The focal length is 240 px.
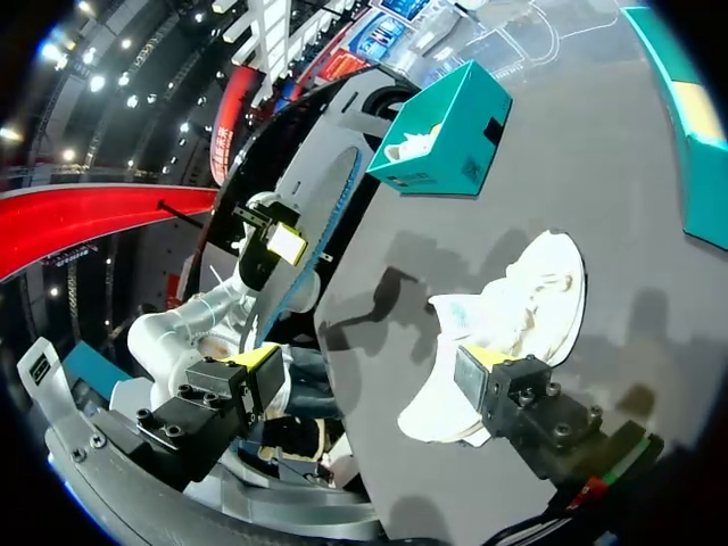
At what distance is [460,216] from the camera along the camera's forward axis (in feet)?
1.530

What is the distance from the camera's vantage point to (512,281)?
0.215 m

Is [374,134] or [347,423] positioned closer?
[347,423]

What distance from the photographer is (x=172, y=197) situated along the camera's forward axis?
4.388m

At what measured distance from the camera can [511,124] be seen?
0.395m

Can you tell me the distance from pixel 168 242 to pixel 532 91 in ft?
22.492

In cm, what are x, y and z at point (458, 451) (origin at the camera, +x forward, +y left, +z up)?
(24.3, -13.0, -26.4)

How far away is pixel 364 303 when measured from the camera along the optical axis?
0.692 meters

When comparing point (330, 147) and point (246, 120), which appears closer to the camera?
point (330, 147)

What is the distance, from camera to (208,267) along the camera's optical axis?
2360mm

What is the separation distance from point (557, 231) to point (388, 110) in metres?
2.955

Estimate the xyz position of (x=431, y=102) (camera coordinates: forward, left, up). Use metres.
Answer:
(0.599, -0.199, 0.488)

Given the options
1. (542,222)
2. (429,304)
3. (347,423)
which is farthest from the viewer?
(347,423)

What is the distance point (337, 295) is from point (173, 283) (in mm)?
6352

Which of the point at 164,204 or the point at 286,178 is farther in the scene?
the point at 164,204

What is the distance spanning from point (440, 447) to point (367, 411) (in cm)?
22.3

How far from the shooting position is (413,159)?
441 mm

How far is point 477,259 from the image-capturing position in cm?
38.3

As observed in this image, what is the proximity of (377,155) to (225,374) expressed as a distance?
74.2 cm

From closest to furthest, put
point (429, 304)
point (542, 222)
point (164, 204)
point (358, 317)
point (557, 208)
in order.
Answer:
point (557, 208) → point (542, 222) → point (429, 304) → point (358, 317) → point (164, 204)

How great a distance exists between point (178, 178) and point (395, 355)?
647.9 cm

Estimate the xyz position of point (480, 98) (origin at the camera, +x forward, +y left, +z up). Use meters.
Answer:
(0.382, -0.243, 0.349)

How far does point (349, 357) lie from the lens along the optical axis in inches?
25.00
